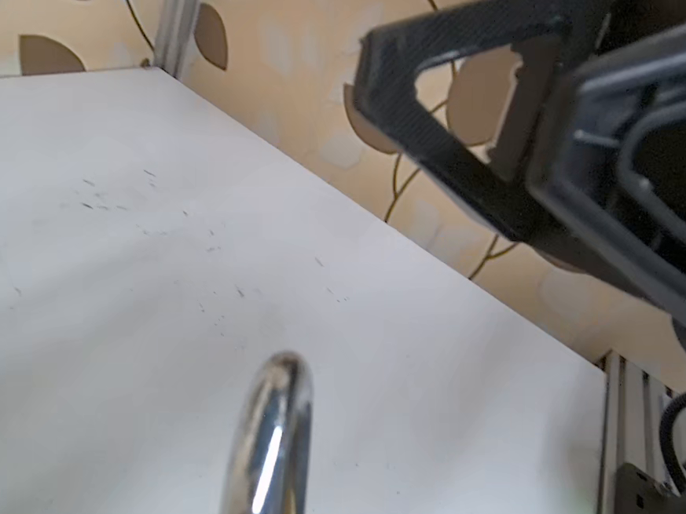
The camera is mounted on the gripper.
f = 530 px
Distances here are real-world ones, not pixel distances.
The segment joining the point at (1, 392) and the point at (647, 95) has a length of 325 millimeters.
Measured from the camera, the point at (596, 354) is 683 millimeters away.
The point at (477, 18) is more remote from the camera than the point at (553, 176) by 46 millimeters.
In the real scene, the point at (262, 305) and the point at (630, 412) are separated by 407 millimeters, point to point.
The camera is separated from the point at (262, 305) by 446 millimeters.
From the lens, the point at (1, 392) is about 278 millimeters away.
